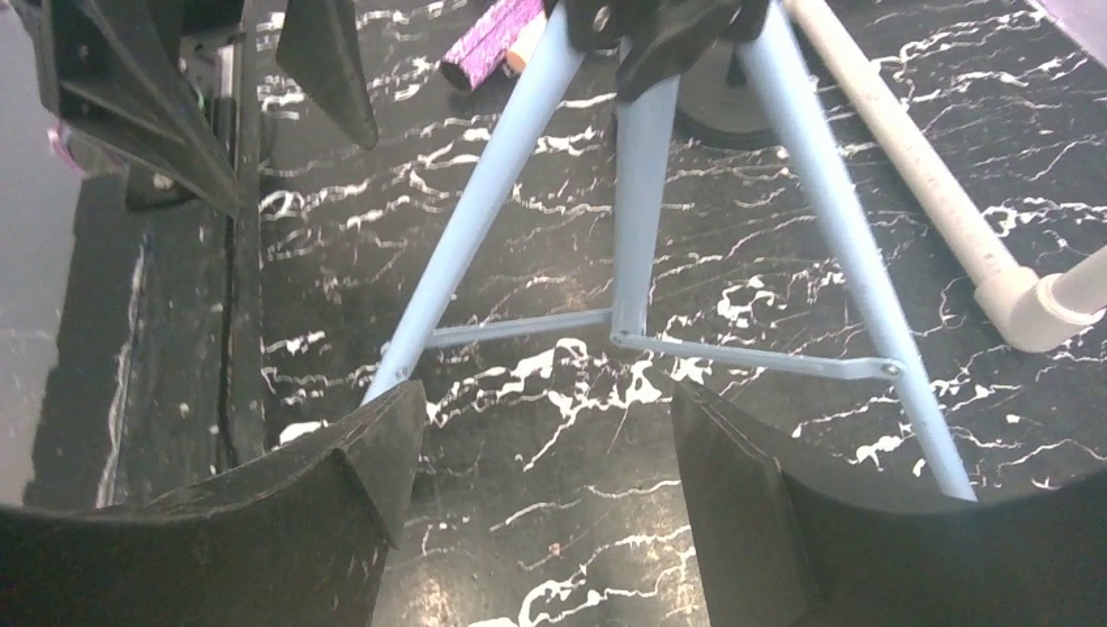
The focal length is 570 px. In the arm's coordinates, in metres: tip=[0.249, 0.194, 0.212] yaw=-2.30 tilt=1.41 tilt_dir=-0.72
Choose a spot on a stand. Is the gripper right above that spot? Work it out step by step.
Stand: at (770, 55)
Spot straight below the gripper: (562, 530)
Gap right in the image ≈ 0.062 m
Gap up in the image ≈ 0.078 m
Image right, in the arm's axes = (cos(yaw), sin(yaw)) = (cos(-2.30), sin(-2.30)) = (-0.666, -0.746)
Image up, in the arm's axes = (-sin(yaw), cos(yaw)) = (0.746, -0.666)
Move = gap right * image right + gap up * image up = 0.062 * (-0.666, -0.746) + 0.078 * (0.746, -0.666) = (0.017, -0.098) m
Target = tip + move = (0.249, 0.194) + (0.017, -0.098) = (0.266, 0.096) m
Distance to move = sqrt(0.017^2 + (-0.098)^2) = 0.099 m
Lined up (within 0.02 m)? 0.099 >= 0.02, so no
